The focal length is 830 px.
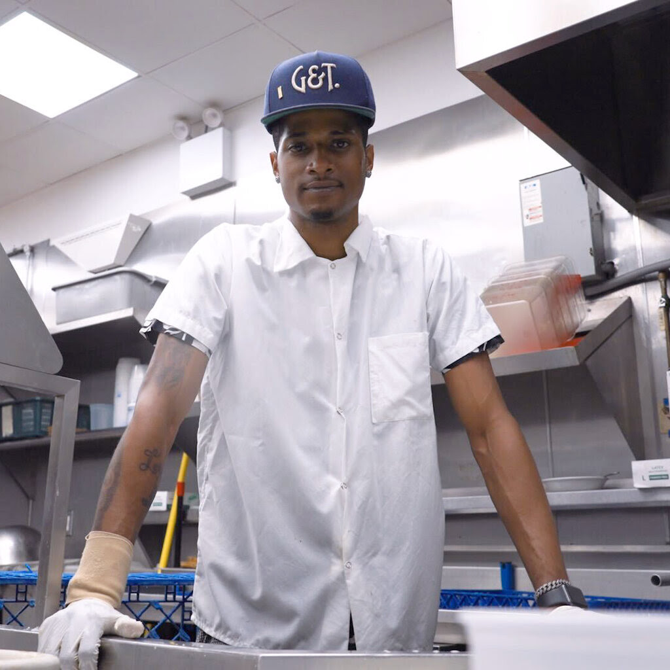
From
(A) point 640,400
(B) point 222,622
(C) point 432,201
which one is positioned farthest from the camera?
(C) point 432,201

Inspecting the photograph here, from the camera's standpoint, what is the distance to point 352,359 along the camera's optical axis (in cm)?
137

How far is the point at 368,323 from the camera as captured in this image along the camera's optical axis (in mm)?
1396

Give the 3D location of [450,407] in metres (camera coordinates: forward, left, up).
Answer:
(2.72, -0.38, -0.24)

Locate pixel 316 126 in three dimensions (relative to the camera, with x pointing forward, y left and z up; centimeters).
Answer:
(135, 3, 34)

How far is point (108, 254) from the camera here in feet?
12.6

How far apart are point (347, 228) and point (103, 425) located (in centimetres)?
245

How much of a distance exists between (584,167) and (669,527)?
40.9 inches

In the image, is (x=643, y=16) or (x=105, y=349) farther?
(x=105, y=349)

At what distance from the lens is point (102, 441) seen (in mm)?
3598

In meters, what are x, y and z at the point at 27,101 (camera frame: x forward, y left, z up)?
(3.66, 1.36, 1.03)

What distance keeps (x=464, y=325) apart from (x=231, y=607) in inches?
23.0

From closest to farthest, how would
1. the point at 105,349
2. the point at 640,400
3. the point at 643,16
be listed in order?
1. the point at 643,16
2. the point at 640,400
3. the point at 105,349

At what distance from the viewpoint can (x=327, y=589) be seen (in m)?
1.22

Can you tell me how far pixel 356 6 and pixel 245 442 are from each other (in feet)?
7.43

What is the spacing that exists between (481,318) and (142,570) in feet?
6.15

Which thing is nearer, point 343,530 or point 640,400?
point 343,530

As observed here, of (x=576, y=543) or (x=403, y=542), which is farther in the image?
(x=576, y=543)

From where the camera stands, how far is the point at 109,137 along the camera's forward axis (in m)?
3.97

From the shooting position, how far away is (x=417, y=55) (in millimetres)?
3227

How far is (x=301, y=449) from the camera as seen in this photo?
1284mm

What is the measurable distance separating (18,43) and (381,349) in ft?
8.72

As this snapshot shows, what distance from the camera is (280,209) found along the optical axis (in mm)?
3338
